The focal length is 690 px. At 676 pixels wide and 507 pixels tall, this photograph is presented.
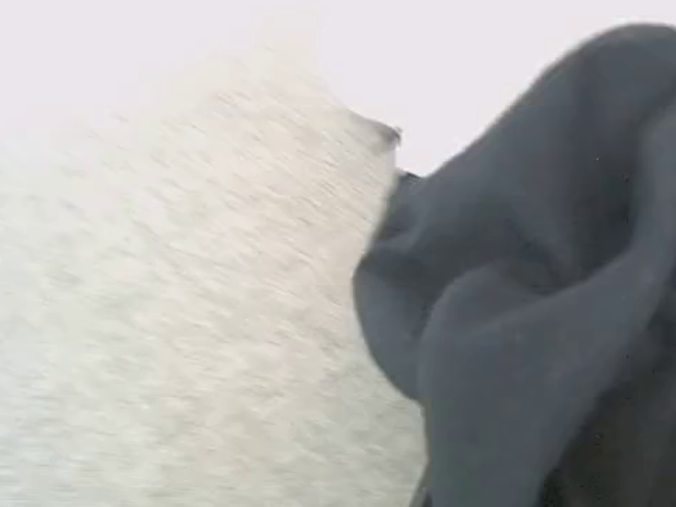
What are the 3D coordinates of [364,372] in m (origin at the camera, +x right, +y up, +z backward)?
(0.006, -0.029, -0.175)

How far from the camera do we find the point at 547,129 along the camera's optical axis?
122mm

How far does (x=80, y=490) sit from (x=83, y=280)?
0.206 ft

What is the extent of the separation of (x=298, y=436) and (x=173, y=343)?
0.04 meters

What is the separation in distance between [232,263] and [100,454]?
6.0 cm

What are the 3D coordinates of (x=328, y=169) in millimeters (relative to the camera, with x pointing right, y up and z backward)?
(-2, 25, -224)

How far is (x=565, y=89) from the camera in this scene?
0.409 feet

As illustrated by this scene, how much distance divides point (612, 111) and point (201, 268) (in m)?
0.12

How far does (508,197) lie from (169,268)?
0.383ft

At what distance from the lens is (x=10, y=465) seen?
6.85 inches

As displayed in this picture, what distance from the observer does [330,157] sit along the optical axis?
0.743 feet

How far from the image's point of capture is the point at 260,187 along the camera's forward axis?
0.22 meters

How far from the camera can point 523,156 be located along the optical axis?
0.395ft

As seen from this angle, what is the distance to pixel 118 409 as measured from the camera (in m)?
0.18

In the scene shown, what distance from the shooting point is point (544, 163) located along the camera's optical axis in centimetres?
12.0

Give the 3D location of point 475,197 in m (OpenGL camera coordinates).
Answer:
(0.023, 0.010, -0.121)

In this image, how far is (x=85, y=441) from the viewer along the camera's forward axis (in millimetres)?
175

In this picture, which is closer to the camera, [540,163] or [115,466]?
[540,163]

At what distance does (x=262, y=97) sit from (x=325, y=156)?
3.5cm
